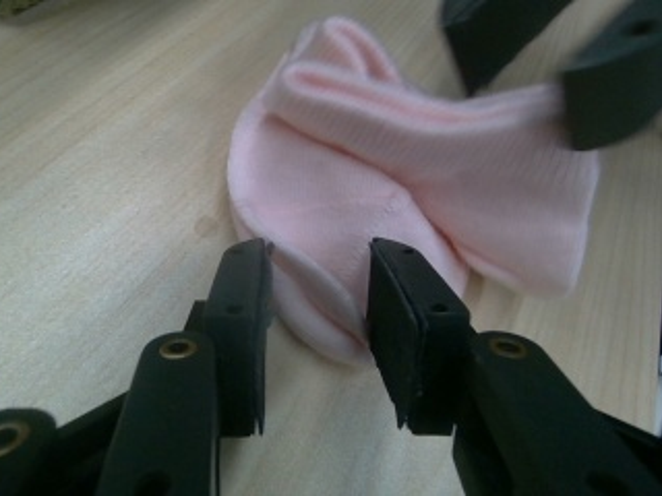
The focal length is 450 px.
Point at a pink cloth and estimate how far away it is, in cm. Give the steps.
Position in the image: (367, 160)
Edge pixels: (229, 152), (579, 267)
Size in the image = √((579 − 229)² + (267 − 152)²) = 368 px
Actual size ≈ 9.1 cm
Depth = focal length × actual size / size in the image = 450 × 9.1 / 368 = 11.1 cm
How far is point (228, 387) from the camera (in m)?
0.068
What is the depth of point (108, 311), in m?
0.099
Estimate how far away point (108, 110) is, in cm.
12.0
